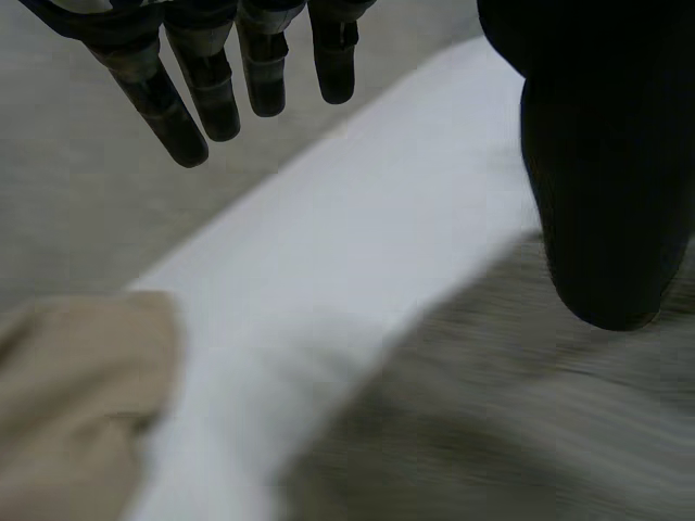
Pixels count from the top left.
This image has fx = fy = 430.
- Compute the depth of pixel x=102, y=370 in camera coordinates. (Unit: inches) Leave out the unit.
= 12.1
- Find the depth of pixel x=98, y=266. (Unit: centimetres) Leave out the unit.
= 58.9
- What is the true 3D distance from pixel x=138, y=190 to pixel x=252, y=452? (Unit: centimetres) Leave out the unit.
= 48.5
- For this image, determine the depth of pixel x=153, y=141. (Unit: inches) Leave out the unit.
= 23.9
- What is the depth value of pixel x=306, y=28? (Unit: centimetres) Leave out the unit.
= 72.7
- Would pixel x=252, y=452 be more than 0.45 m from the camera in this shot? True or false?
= false
